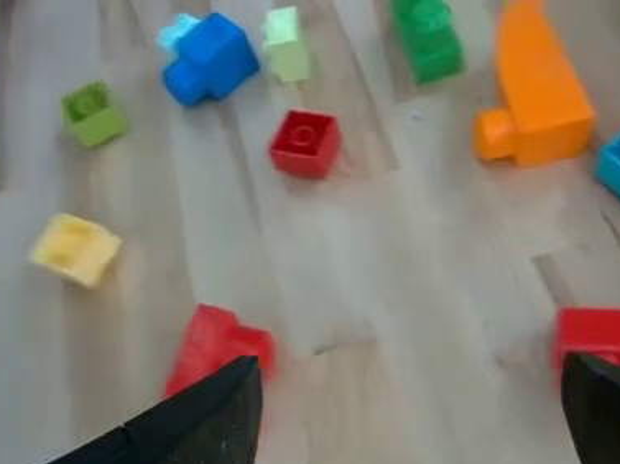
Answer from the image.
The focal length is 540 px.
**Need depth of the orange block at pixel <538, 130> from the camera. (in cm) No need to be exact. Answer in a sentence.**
The distance between the lens and the orange block at pixel <538, 130> is 27 cm.

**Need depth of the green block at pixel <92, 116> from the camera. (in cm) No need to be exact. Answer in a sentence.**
The distance between the lens and the green block at pixel <92, 116> is 34 cm.

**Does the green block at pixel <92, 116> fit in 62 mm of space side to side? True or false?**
true

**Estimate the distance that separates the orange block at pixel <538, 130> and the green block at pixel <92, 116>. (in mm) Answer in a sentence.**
The direct distance between the orange block at pixel <538, 130> and the green block at pixel <92, 116> works out to 273 mm.

